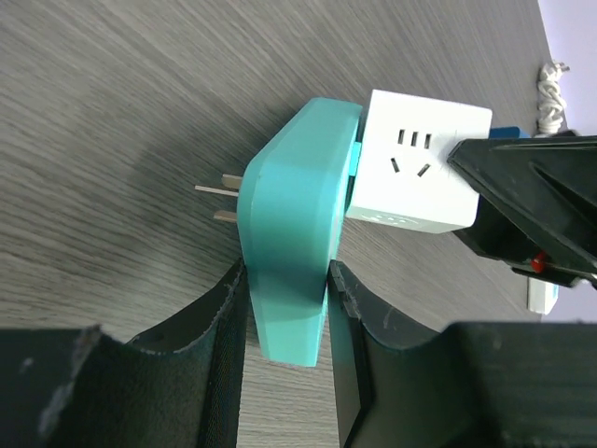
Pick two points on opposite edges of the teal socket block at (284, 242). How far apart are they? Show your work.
Real span ≈ 13.5 cm
Edges: (262, 351), (314, 99)
Span in pixels = sqrt((314 - 262)^2 + (351 - 99)^2) = 257 px
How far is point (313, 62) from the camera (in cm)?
22.7
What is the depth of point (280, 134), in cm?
15.3
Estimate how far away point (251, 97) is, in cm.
19.6
